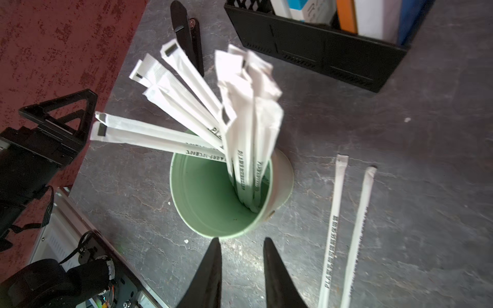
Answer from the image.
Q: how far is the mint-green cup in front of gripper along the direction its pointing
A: The mint-green cup is 2.8 inches ahead.
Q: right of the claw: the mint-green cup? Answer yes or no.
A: no
